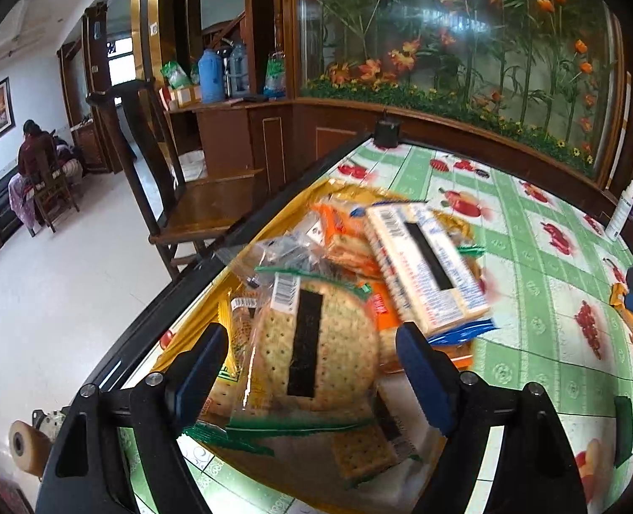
Q: 5.3 cm: is the round cracker pack at (320, 349) farther than that from the camera?
A: Yes
Q: What is the distance between the camera and the bench at (529, 249)? In centimeters, please. Digits only.
A: 28.1
Q: Estimate the camera's range to the spot at (473, 368). In centimeters, please. Digits only.
A: 17.1
Q: Relative to the camera, is the spot at (487, 133) nearer than the spot at (119, 259)?
A: Yes
Q: If I'm looking through this camera, how far away is the spot at (241, 343)? In centimeters, please. Digits only.
A: 14.0
Q: For this image, determine the depth of the spot at (104, 167). In centimeters, please. Digits only.
A: 255.9
